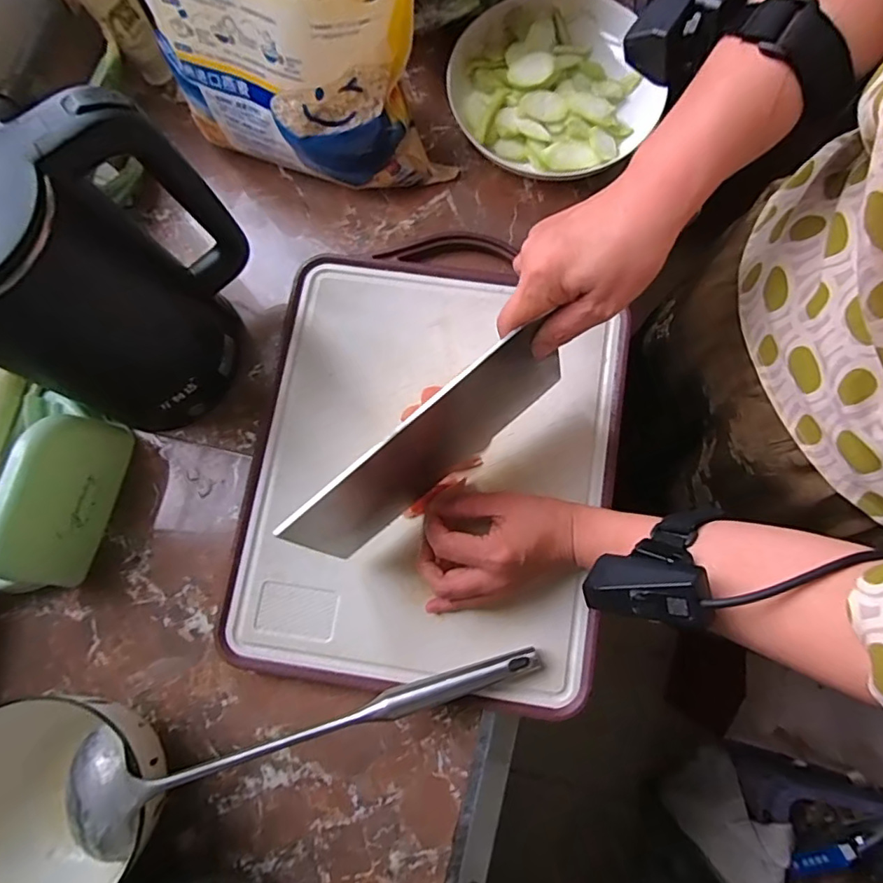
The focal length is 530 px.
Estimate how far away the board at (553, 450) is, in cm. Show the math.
Opposite edges: (437, 269), (373, 690)
Physical span ≈ 35.9 cm
Span in the image = √((437 − 373)² + (690 − 269)²) = 426 px
Depth = focal length × physical span / span in the image = 530 × 35.9 / 426 = 44.7 cm
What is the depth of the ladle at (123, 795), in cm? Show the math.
Opposite edges: (86, 855), (534, 648)
Physical span ≈ 34.9 cm
Span in the image = √((534 − 86)² + (855 − 648)²) = 494 px
Depth = focal length × physical span / span in the image = 530 × 34.9 / 494 = 37.4 cm
